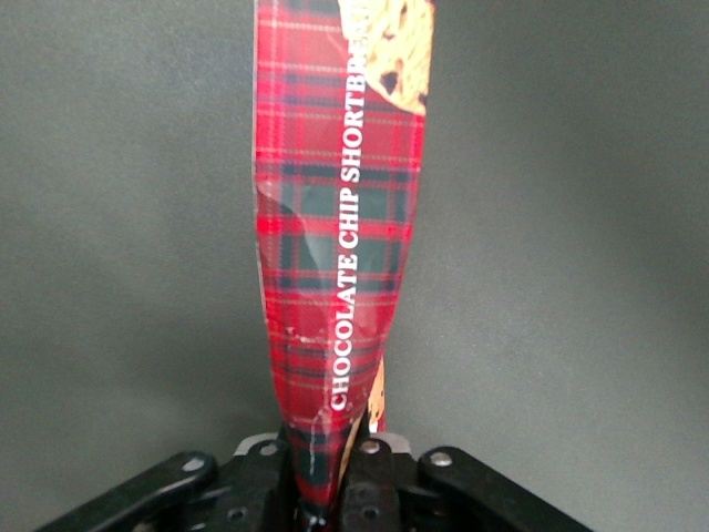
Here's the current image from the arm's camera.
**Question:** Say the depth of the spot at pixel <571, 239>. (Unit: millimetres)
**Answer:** 204 millimetres

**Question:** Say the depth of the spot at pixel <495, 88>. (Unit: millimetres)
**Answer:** 186 millimetres

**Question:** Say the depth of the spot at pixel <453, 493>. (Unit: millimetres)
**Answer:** 99 millimetres

